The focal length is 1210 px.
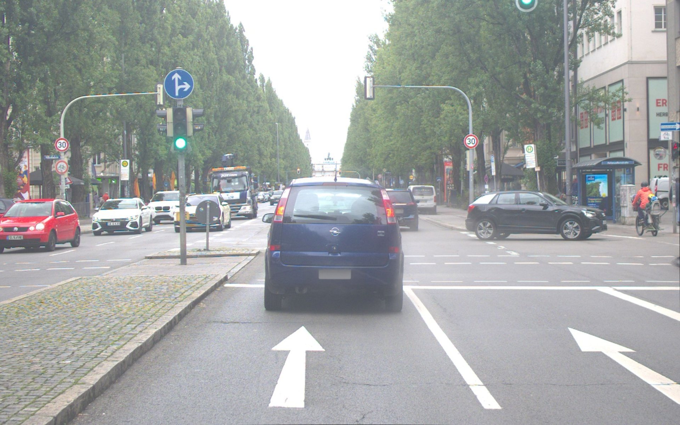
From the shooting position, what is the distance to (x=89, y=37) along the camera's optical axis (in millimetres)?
61818

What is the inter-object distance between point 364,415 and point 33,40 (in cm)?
5599

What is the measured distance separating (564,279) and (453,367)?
10.2 meters

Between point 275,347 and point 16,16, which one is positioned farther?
point 16,16

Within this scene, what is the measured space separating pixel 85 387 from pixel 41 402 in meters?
0.60

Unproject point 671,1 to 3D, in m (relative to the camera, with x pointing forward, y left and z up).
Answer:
(70.22, -19.30, 11.90)

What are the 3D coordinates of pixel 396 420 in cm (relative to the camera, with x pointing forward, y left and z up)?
(803, -39, -139)

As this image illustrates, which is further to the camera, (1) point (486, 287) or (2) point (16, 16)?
(2) point (16, 16)

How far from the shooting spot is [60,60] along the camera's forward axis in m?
61.7

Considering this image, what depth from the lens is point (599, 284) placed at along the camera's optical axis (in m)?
19.2

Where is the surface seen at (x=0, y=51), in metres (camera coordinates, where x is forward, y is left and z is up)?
(58.61, 16.28, 7.54)

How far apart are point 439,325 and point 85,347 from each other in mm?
4352

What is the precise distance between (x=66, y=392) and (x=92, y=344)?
2.46 metres

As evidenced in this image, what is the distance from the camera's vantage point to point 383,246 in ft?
45.4

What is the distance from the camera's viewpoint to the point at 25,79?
59980 millimetres

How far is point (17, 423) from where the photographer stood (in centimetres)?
726

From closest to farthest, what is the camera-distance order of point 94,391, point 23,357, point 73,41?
point 94,391, point 23,357, point 73,41

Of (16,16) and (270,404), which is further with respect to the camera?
(16,16)

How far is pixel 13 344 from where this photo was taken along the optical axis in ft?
35.2

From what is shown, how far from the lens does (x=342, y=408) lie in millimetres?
8359

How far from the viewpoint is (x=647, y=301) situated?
16.3 meters

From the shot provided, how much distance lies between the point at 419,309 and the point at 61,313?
14.3 ft

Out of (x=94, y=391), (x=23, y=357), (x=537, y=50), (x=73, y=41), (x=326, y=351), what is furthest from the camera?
(x=73, y=41)
